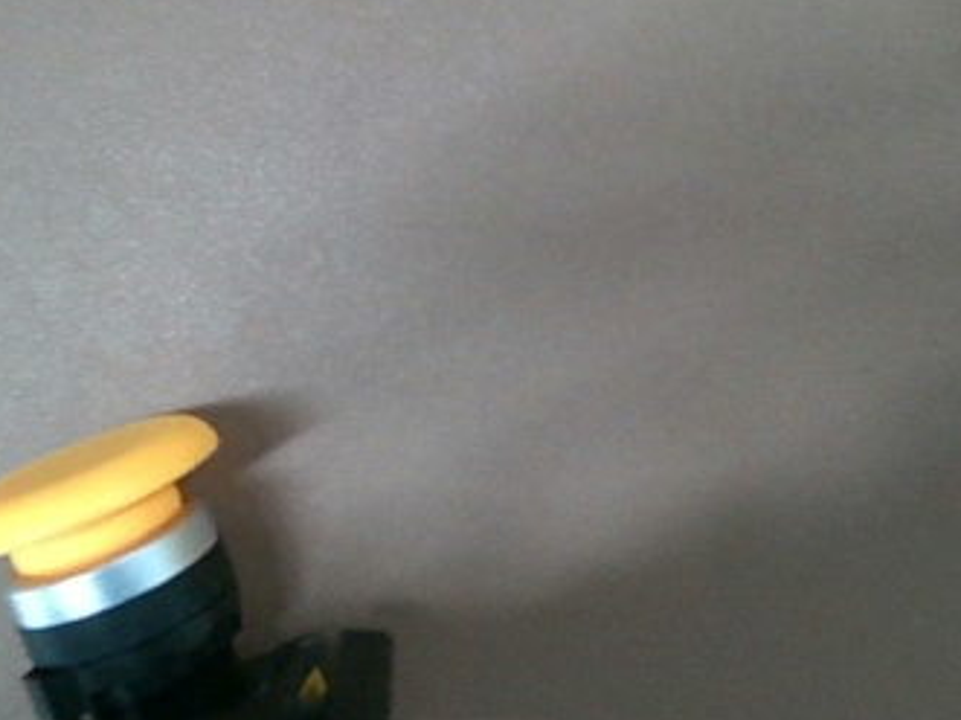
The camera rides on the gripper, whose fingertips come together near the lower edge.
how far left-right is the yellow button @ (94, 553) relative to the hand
left by 3.2 cm
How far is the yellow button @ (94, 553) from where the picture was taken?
15.3 cm
